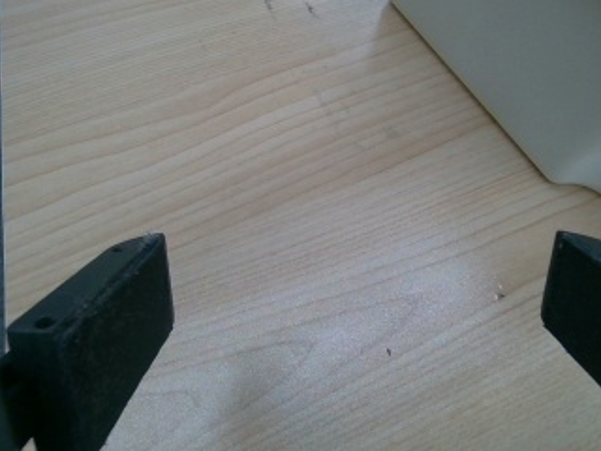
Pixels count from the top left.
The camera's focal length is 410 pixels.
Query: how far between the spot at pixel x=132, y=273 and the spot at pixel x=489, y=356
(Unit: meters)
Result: 0.115 meters
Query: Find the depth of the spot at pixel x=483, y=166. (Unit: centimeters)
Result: 17.0 centimeters
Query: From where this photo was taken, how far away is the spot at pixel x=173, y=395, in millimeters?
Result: 135 millimeters
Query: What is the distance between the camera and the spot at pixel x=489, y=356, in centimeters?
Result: 13.4 centimeters
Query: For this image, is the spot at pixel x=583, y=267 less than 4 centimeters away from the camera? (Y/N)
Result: N
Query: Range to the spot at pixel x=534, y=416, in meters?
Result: 0.124 meters
